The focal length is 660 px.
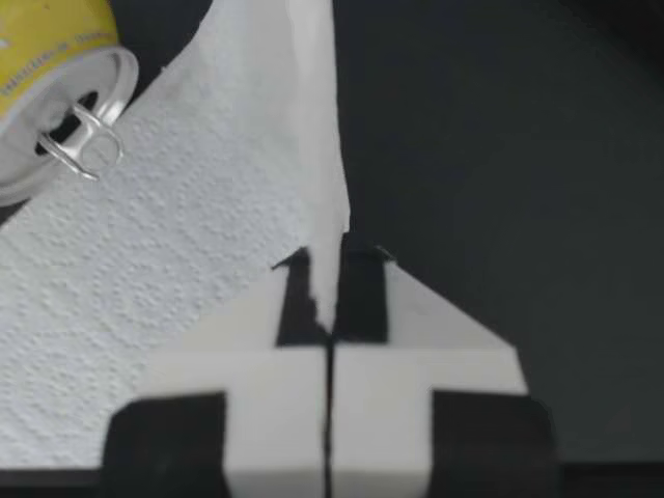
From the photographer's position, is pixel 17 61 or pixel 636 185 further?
pixel 636 185

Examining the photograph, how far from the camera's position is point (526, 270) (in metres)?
0.211

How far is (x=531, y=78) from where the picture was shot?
21.9cm

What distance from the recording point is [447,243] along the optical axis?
0.211 m

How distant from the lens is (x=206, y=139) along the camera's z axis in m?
0.205

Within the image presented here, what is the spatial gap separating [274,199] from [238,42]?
51 millimetres

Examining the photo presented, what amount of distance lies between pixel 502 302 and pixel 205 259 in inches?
3.69

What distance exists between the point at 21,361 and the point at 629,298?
7.41 inches

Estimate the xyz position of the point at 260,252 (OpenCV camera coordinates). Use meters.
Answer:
(-0.021, -0.002, 0.202)

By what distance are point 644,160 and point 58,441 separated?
20.5cm

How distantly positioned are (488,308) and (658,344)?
0.180ft

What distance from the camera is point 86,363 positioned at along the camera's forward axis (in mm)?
196

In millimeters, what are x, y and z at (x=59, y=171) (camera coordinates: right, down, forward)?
(-81, -26, 198)

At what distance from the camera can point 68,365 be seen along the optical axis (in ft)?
0.643

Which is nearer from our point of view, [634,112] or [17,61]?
[17,61]

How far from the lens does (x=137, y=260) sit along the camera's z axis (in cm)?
20.0

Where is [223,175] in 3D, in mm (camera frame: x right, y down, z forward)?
(-32, -26, 204)

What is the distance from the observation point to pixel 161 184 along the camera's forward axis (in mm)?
203

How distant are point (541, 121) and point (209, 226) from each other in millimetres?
113

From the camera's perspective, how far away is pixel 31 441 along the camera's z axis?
0.194 m
